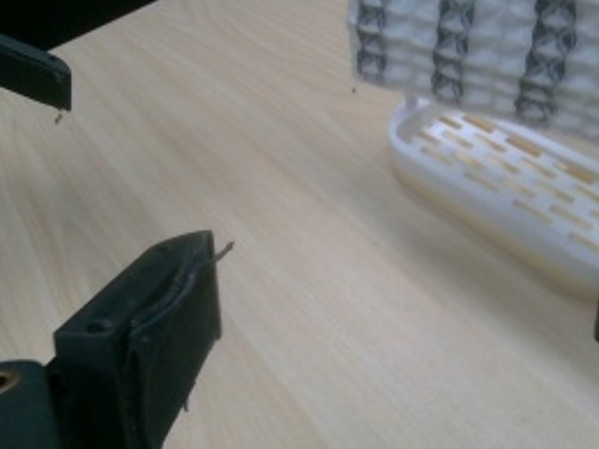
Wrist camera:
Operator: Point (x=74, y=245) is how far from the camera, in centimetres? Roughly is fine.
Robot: 31 centimetres
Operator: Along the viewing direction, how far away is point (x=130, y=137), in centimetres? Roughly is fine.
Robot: 37 centimetres
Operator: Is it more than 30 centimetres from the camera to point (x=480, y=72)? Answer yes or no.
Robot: no
